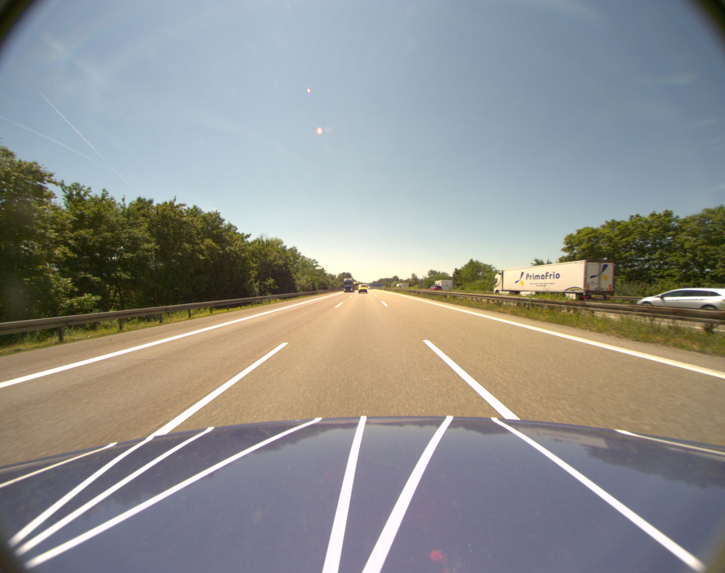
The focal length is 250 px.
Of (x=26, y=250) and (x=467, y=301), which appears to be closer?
(x=26, y=250)

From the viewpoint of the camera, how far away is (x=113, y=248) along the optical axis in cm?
1512

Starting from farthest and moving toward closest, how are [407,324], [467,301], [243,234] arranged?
[243,234]
[467,301]
[407,324]

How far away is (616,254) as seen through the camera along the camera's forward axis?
31.5 metres

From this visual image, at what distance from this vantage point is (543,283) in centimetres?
2844

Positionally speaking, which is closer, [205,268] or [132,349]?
[132,349]

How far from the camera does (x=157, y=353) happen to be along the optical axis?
6.71m

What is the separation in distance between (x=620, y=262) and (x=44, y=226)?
35.9 meters

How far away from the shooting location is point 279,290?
36.7 m

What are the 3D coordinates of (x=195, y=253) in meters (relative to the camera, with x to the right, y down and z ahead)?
(-13.55, -2.90, 20.52)

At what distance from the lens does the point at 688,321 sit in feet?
20.6

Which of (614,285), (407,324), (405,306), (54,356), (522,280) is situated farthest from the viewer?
(522,280)

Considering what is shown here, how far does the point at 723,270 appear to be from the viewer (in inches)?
870

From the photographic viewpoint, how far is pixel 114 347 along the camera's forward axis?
761cm

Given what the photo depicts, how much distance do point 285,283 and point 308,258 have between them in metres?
35.3

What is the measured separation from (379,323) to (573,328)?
22.7 ft

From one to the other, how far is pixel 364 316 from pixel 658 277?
1429 inches

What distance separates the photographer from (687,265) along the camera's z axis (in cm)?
2580

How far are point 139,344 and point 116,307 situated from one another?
11658mm

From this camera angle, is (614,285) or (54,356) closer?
(54,356)

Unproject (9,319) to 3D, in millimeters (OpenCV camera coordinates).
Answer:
(-13094, 1097, 9399)

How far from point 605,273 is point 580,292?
10.2 feet

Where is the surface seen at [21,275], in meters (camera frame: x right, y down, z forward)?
(-13.03, -0.52, 9.68)
